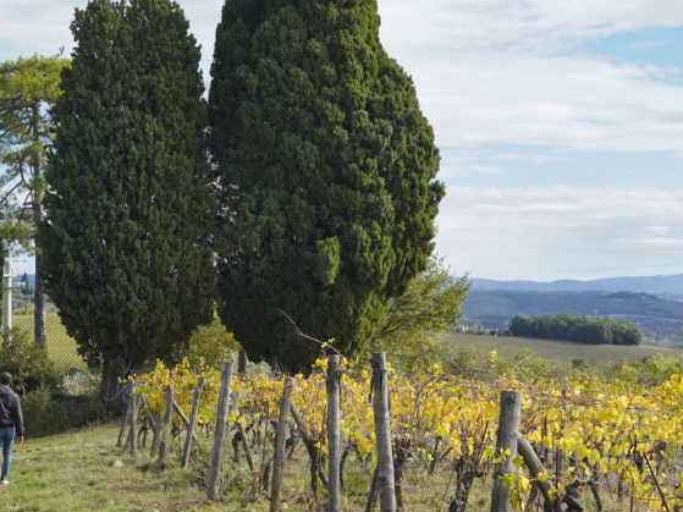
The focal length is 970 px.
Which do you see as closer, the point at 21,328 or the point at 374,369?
the point at 374,369

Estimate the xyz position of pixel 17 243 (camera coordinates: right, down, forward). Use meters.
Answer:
(-10.37, -0.39, 30.21)

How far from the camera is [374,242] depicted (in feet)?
82.3

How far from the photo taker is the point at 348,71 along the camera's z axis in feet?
83.7

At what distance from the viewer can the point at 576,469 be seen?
822 cm

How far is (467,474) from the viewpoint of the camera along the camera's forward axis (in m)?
7.91

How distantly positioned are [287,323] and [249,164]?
4.33 meters

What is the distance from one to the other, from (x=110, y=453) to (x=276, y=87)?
38.0 feet

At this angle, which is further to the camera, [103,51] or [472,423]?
[103,51]

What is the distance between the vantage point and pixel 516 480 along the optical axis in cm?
573

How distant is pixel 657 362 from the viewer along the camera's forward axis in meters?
37.4

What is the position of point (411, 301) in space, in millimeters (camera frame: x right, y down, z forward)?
(2179, 1424, 30832)

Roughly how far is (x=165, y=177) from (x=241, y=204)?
2.09 meters

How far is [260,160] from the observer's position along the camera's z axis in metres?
25.3

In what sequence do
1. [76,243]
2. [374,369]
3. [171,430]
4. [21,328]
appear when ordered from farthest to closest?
[21,328] > [76,243] > [171,430] > [374,369]

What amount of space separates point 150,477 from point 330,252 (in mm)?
11234

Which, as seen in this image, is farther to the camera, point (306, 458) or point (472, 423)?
point (306, 458)

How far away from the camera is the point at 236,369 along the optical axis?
2727 cm

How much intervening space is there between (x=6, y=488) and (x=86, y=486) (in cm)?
124

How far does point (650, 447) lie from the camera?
32.2 feet

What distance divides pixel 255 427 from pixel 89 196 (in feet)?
41.4

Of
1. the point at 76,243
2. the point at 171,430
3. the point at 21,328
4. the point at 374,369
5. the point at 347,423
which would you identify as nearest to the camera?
the point at 374,369

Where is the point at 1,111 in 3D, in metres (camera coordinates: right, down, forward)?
(-11.14, -4.74, 30.85)
